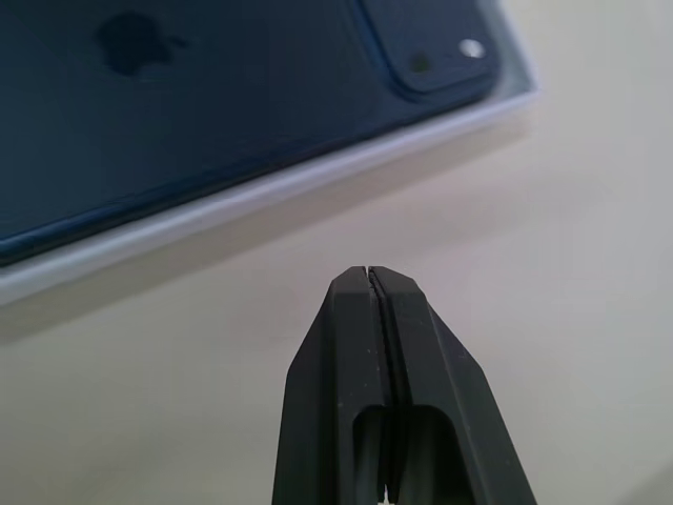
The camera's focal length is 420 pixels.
what is distance of the spot at (476, 412) to the camera
Report lengths in cm. Roughly is fine. 6
At what distance from the camera does the spot at (391, 483) appear? Report lengths in cm. Roughly is fine. 7
What is the distance between the camera and the spot at (473, 44)? Report lengths in cm. Roughly is fine. 14
Going by depth from the camera, is the spot at (440, 125) the nearer one relative to the spot at (116, 251)? no
I need the actual distance from the spot at (473, 44) to the spot at (116, 251), not the on-screen one. Report lengths in cm. Roughly is fine. 13
What distance separates the spot at (364, 46) from the spot at (476, 412)? Report lengths in cm. Roughly is fine. 11
How much distance separates the camera from the spot at (364, 46)? Report lengths in cm. Roughly is fine. 12
From where this photo was taken, how far away is the spot at (474, 406)? Report lengths in cm. Roughly is fine. 6
